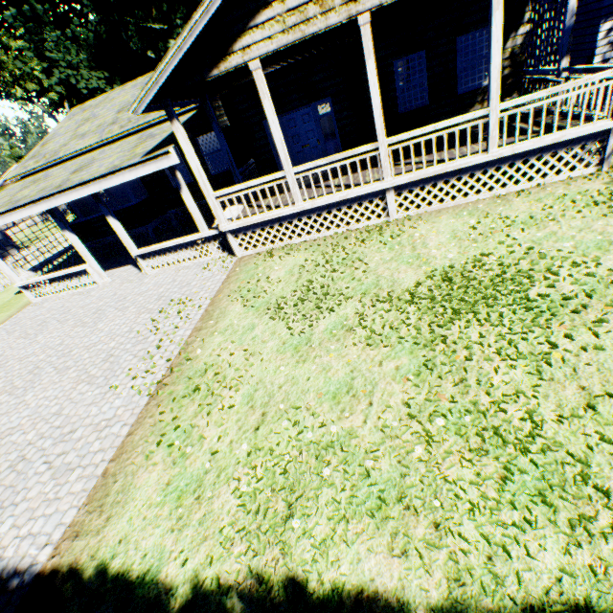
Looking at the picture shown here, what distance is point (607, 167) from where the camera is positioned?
7.44 m

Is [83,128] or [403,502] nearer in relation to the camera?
[403,502]

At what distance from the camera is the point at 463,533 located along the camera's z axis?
279cm

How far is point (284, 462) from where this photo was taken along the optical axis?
12.7ft

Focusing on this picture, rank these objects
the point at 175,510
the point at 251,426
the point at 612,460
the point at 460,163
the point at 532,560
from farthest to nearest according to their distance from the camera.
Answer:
the point at 460,163
the point at 251,426
the point at 175,510
the point at 612,460
the point at 532,560

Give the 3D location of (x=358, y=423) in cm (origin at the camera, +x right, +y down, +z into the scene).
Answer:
(68, 153, 399)

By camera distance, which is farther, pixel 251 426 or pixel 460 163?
pixel 460 163

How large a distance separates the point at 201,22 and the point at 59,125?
14.9 m

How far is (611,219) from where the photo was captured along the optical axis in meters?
5.80

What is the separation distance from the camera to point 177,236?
14.8 meters

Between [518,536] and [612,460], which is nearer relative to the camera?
[518,536]

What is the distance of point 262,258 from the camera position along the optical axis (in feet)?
30.9

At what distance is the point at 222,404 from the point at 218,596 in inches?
94.0

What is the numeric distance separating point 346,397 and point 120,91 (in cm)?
1981

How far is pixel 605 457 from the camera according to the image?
293 centimetres

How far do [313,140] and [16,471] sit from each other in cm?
1190

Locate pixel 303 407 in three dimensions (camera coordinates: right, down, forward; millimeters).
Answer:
(-49, 1471, 4461)

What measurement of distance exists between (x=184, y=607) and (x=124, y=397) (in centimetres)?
395

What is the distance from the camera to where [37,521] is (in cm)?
426

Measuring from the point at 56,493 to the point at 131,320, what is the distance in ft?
16.1

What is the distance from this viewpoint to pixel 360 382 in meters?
4.51

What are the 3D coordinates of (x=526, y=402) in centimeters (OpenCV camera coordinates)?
(253, 111, 352)

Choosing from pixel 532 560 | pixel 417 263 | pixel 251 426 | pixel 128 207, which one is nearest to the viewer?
pixel 532 560
